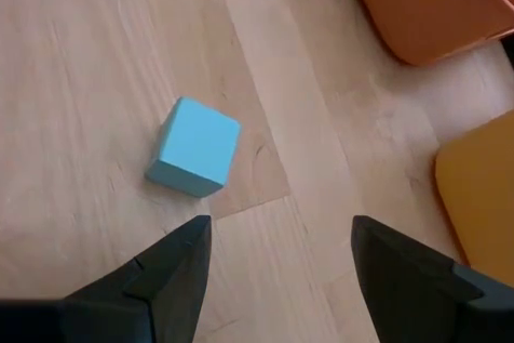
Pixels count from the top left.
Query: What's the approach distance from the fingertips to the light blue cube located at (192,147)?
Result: 4.0 cm forward.
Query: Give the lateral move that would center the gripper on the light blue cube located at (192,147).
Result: About 3.3 cm to the left.
